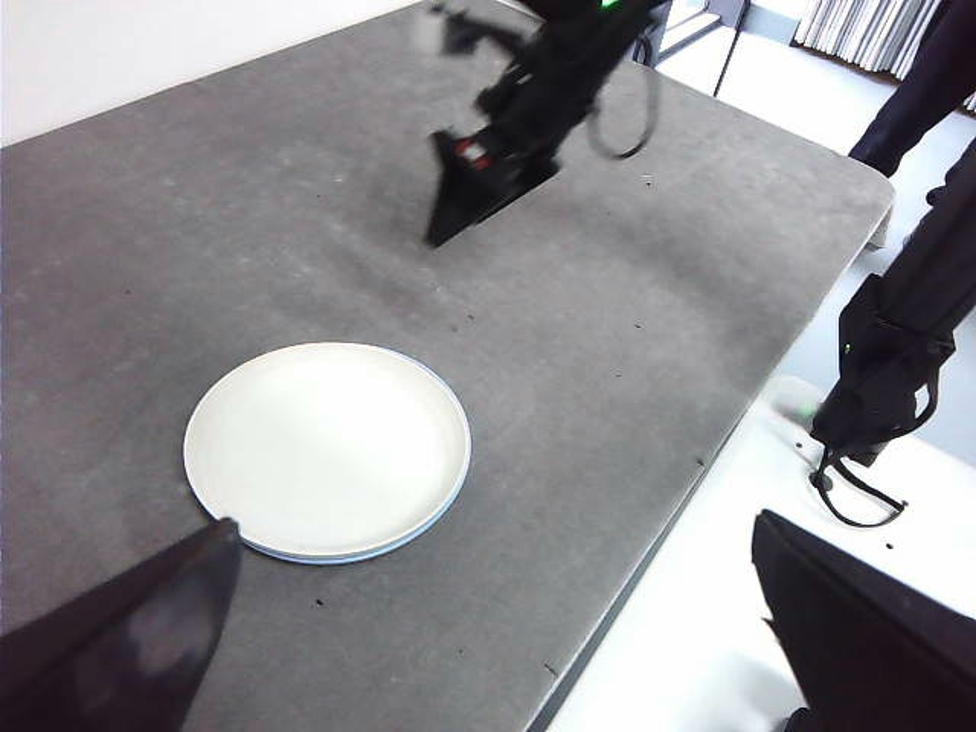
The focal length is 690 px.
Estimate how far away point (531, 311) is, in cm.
67.9
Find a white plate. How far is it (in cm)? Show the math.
Pixel: (330, 449)
Edge pixels: (185, 453), (468, 453)
Span in the image = 468 - 185 = 283 px
True span ≈ 21.2 cm
Distance from the camera = focal length * true span / span in the image = 690 * 21.2 / 283 = 51.7 cm
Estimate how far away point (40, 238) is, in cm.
66.1
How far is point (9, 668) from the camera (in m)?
0.076
